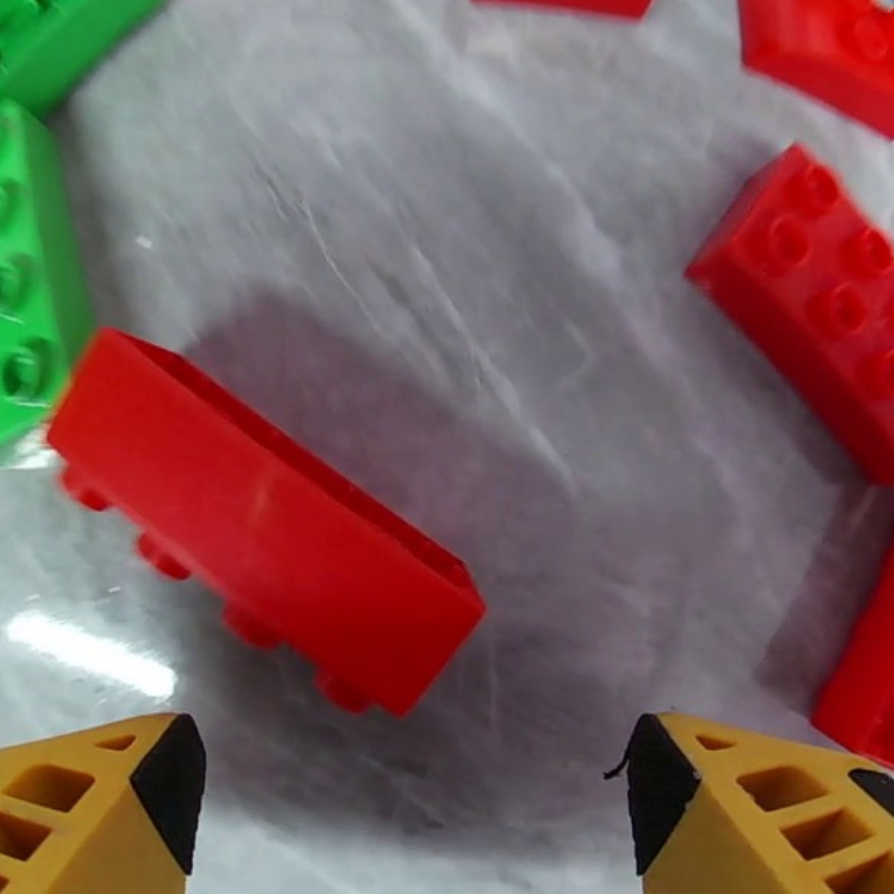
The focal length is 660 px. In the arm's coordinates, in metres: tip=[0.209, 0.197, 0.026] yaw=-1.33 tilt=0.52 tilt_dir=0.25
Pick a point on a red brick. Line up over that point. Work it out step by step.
Red brick: pixel (262, 520)
Going straight down, the gripper lands at: (421, 704)
Offset right in the image ≈ -0.020 m
Offset up in the image ≈ 0.037 m
Image right, in the arm's axes = (cos(yaw), sin(yaw)) = (cos(-1.33), sin(-1.33)) = (0.238, -0.971)
Image up, in the arm's axes = (-sin(yaw), cos(yaw)) = (0.971, 0.238)
Move = offset right * image right + offset up * image up = -0.020 * (0.238, -0.971) + 0.037 * (0.971, 0.238) = (0.031, 0.028) m
New position = tip + move = (0.209, 0.197) + (0.031, 0.028) = (0.240, 0.225) m
Length of the move = sqrt(0.031^2 + 0.028^2) = 0.042 m
Lined up before the move (within 0.02 m)? 0.042 >= 0.02, so no
